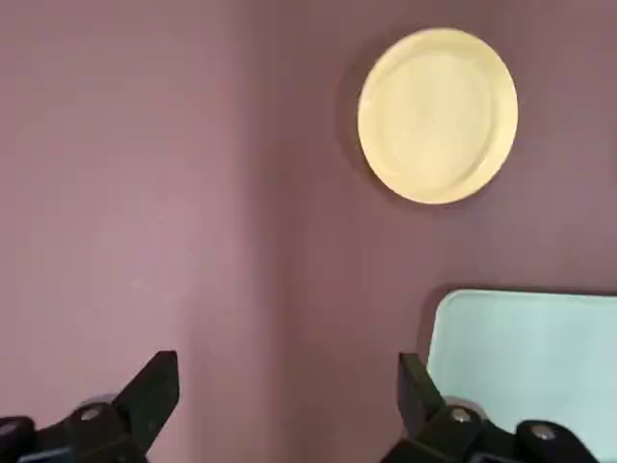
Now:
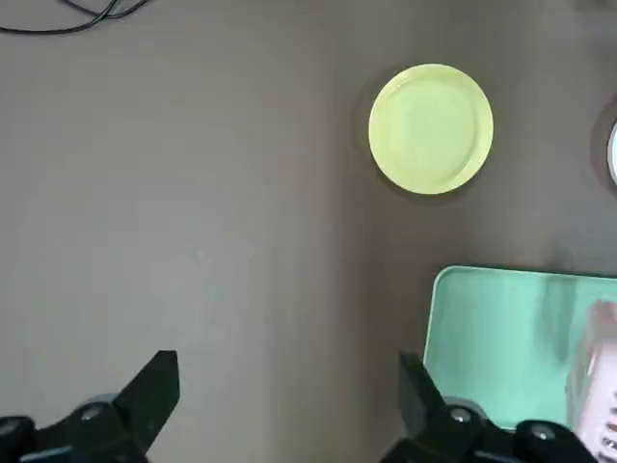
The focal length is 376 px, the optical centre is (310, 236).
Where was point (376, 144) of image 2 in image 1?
[367, 138]
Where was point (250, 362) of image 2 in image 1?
[210, 415]
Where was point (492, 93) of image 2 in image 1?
[514, 71]
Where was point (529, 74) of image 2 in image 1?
[562, 47]
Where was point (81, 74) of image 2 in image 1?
out of view
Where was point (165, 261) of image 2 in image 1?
[90, 297]
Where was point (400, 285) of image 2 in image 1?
[396, 316]
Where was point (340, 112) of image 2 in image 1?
[320, 95]
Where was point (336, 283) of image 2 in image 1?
[317, 316]
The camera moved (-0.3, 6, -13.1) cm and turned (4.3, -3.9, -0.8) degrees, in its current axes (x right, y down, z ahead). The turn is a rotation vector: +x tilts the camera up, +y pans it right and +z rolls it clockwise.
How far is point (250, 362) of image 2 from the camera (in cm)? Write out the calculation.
In image 1: (210, 415)
Lens distortion: small
Corrected for the turn = (210, 415) rotated by (-4.3, 3.9, 0.8) degrees = (231, 446)
Disparity in y = 446 − 362 = 84 px
Pixels from centre = 446 − 236 = 210 px
Depth = (focal length × move down − pixels from centre × move ahead) / disparity = (376 × 6 − 210 × (-13.1)) / 84 = (2256 − (-2751)) / 84 = 5007 / 84 = 59.6 cm
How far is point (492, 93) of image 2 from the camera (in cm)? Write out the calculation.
In image 1: (514, 71)
Lens distortion: small
Corrected for the turn = (514, 71) rotated by (-4.3, 3.9, 0.8) degrees = (544, 101)
Disparity in x = 544 − 492 = 52 px
Pixels from centre = 544 − 310 = 234 px
Depth = (focal length × move right − pixels from centre × move ahead) / disparity = (376 × (-0.3) − 234 × (-13.1)) / 52 = (-112.8 − (-3065.4)) / 52 = 2952.6 / 52 = 56.8 cm
